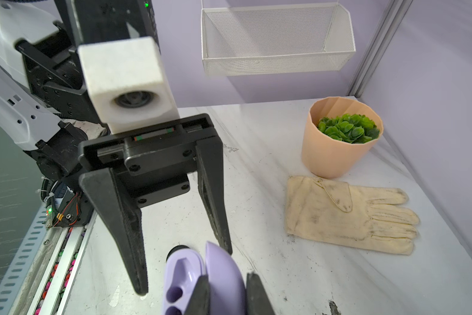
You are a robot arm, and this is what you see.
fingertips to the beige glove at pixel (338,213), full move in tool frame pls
Right 232 mm, down 172 mm, forward 263 mm

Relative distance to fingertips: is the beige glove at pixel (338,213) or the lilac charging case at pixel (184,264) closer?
The lilac charging case

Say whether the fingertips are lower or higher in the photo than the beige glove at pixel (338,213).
Lower

